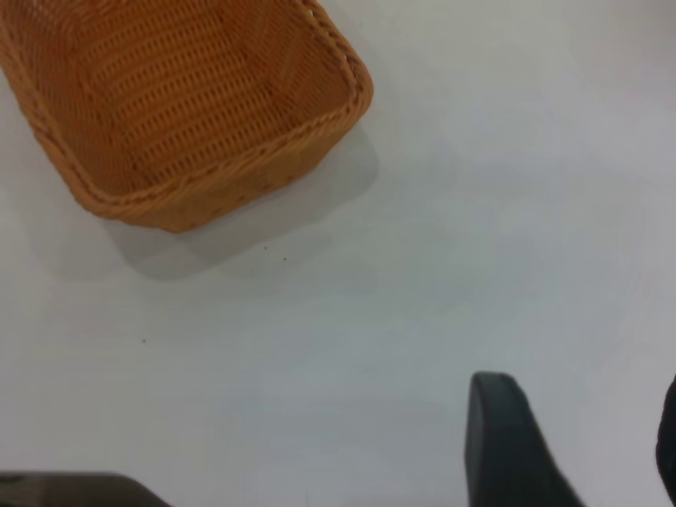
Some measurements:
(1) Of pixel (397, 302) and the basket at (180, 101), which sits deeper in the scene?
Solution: basket at (180, 101)
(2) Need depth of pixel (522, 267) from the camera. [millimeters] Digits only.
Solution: 446
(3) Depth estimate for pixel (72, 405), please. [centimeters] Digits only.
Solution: 41.0
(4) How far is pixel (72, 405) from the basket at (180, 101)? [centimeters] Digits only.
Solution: 23.8
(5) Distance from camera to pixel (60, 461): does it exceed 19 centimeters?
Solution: yes
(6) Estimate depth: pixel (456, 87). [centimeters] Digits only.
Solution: 51.3
